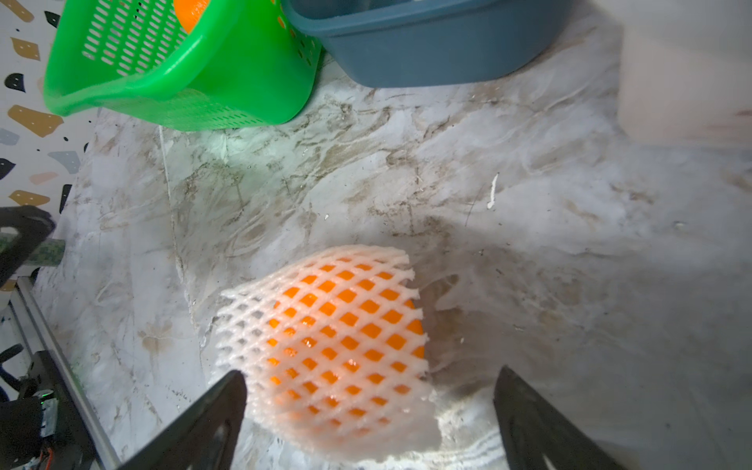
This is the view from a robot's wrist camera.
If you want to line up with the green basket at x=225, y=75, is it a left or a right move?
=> Left, no doubt.
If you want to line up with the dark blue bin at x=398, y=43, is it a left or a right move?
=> Right, no doubt.
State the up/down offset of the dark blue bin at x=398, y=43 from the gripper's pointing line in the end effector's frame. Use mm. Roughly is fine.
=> Nudge it 109 mm up.
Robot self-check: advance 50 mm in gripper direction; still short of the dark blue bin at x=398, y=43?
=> yes
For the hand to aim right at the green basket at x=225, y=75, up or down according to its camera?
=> Shift up.
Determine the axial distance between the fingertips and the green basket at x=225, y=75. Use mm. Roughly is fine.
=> Approx. 121 mm.
